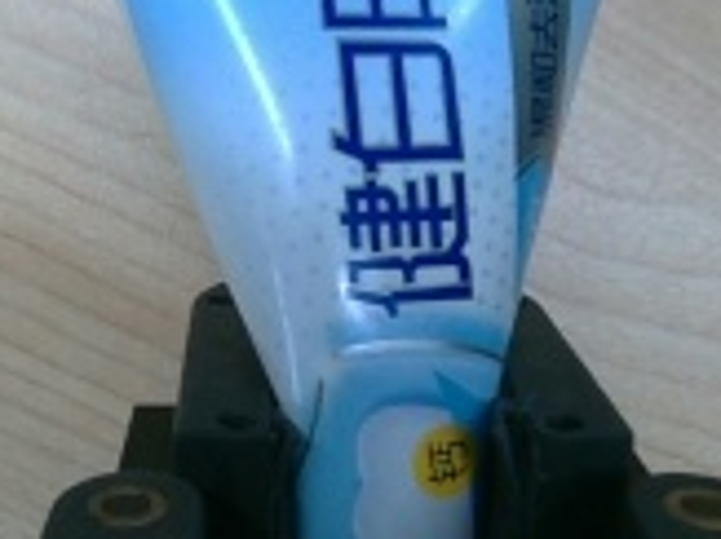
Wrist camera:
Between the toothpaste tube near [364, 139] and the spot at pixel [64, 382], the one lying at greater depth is the spot at pixel [64, 382].
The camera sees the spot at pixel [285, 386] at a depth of 0.081 meters.
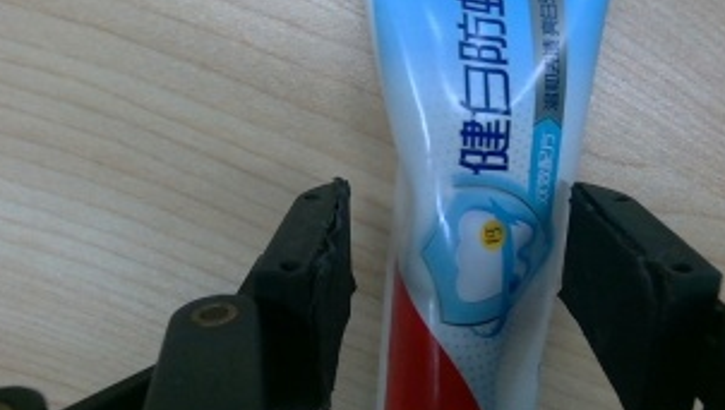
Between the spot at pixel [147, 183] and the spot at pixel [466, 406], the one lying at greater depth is the spot at pixel [147, 183].
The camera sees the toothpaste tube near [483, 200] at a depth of 0.082 meters.
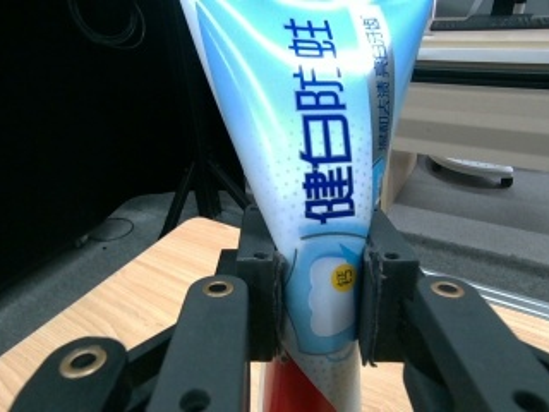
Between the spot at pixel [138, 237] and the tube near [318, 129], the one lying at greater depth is the spot at pixel [138, 237].
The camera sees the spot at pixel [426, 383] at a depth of 0.067 meters.
